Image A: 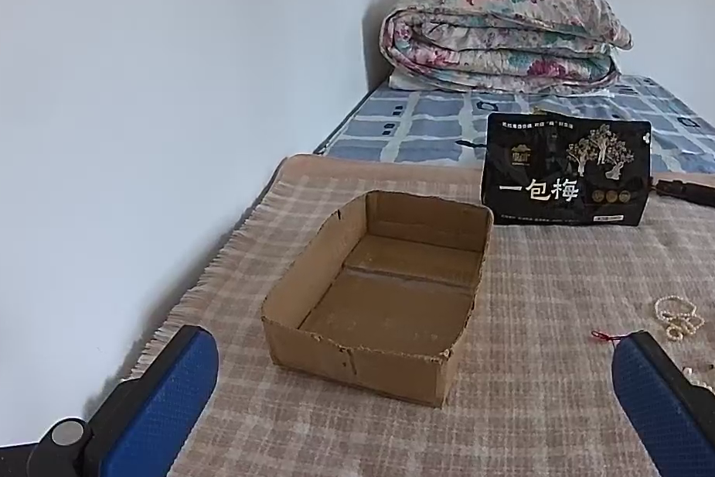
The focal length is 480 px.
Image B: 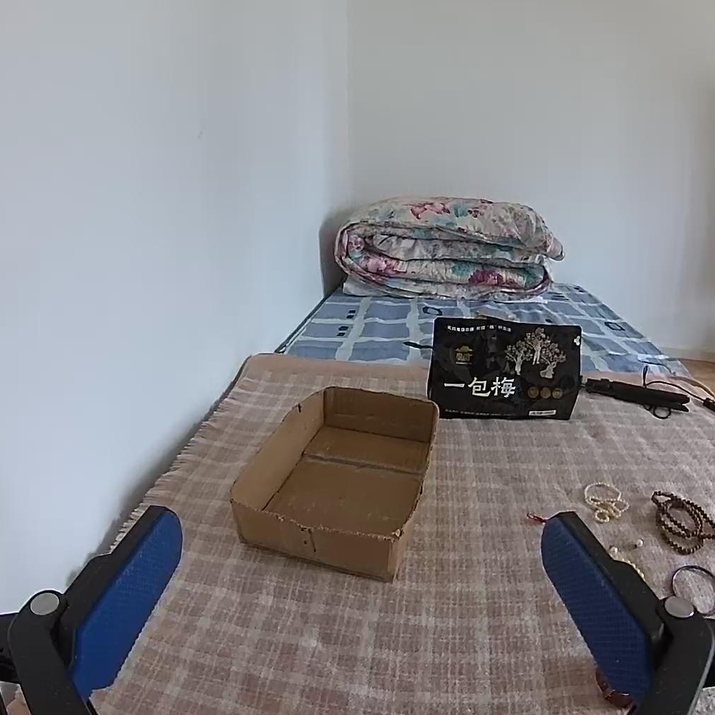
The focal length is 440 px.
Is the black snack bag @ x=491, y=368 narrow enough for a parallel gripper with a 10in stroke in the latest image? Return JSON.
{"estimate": true}

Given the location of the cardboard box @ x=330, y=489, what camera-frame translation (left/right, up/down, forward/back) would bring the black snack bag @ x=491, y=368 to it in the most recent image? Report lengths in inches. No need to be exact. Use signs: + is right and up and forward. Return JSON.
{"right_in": -9, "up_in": -6, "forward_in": -5}

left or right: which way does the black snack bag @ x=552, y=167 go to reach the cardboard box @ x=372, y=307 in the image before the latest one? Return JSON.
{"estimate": "left"}

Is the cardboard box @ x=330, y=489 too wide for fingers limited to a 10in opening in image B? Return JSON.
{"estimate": false}

